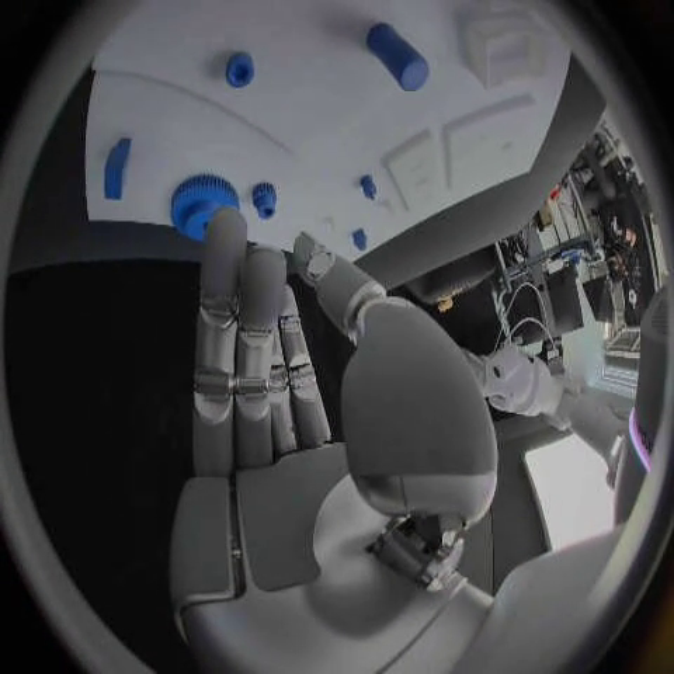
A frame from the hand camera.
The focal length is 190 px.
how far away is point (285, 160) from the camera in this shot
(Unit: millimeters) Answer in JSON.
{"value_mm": 126}
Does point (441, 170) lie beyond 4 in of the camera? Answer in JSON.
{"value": true}
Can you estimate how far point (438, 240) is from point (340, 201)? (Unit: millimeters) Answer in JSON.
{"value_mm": 331}
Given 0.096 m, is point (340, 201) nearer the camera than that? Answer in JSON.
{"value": false}
